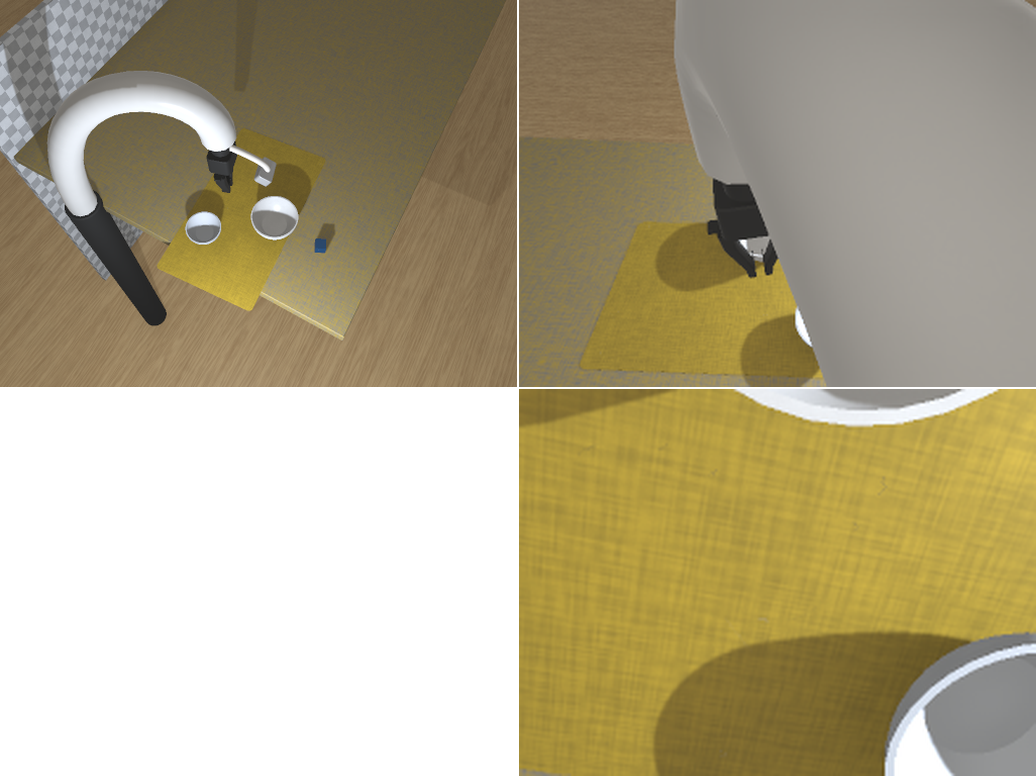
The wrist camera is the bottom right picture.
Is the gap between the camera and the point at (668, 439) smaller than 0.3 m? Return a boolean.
true
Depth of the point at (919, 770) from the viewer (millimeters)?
210 mm
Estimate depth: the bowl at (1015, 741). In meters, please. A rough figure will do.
0.22 m
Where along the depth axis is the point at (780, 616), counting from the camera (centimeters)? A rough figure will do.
20 cm
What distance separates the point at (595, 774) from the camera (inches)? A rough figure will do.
9 in
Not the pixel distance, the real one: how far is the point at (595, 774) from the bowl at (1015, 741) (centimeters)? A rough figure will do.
16 cm
